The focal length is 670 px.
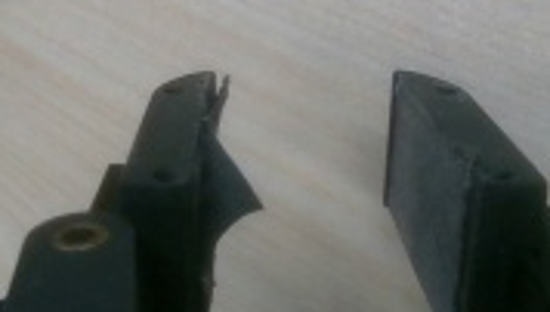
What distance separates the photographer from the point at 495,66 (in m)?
0.134

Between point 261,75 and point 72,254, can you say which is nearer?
point 72,254

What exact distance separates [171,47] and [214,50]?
0.037 ft

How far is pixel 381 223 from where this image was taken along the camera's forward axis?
139 mm

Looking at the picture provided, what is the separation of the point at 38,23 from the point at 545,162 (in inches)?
4.91

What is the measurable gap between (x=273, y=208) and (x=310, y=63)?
0.106 ft

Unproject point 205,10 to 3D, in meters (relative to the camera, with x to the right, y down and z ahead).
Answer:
(-0.016, -0.034, 0.155)

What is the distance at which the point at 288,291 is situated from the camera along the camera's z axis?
0.144 metres

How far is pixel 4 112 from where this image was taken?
0.561ft

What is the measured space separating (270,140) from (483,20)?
0.051 metres

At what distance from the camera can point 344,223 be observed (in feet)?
0.463

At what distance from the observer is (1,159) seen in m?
0.170

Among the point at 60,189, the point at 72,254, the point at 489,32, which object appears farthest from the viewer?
the point at 60,189

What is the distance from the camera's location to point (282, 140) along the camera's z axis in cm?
14.6

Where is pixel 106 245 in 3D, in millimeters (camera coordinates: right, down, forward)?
(-18, 9, 72)

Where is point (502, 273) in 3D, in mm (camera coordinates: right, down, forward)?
(26, 13, 79)

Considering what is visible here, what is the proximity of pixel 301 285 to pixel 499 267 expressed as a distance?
68mm

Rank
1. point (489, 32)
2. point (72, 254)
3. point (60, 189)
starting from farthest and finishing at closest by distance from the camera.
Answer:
point (60, 189) → point (489, 32) → point (72, 254)

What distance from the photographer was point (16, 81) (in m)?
0.170

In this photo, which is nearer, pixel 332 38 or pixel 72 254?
pixel 72 254

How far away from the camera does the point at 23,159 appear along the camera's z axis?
0.550 feet

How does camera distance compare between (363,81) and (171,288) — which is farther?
(363,81)
